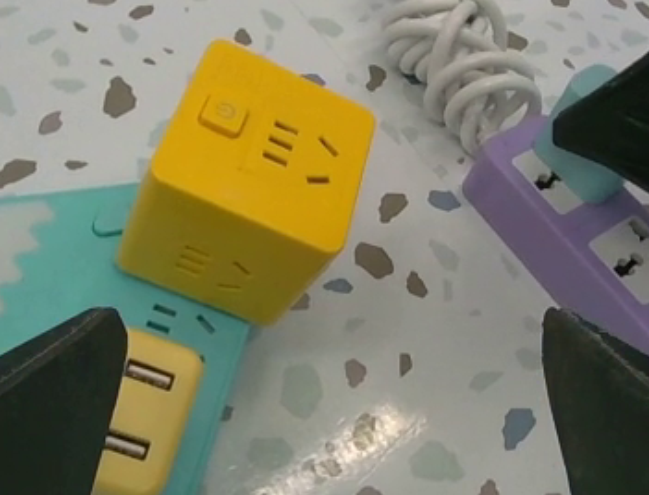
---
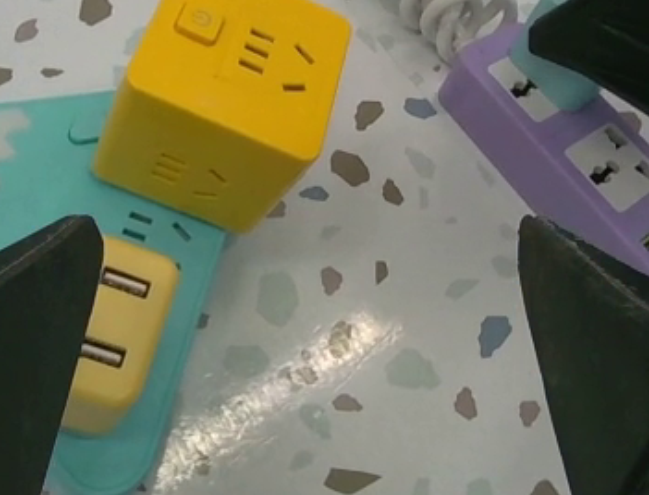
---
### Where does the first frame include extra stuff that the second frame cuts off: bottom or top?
Top

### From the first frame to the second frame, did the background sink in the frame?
No

